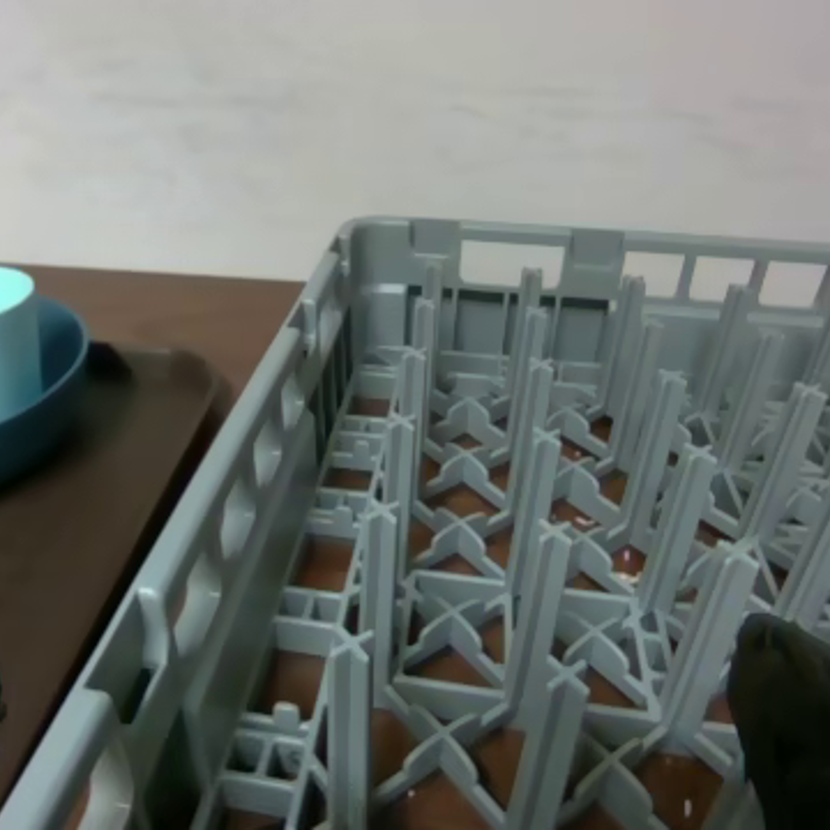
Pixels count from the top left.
Q: Left or right of the claw is the grey rack @ (575, 492)?
A: right
Q: Robot self-check: advance 60 cm in gripper direction; still short of the grey rack @ (575, 492)?
A: no
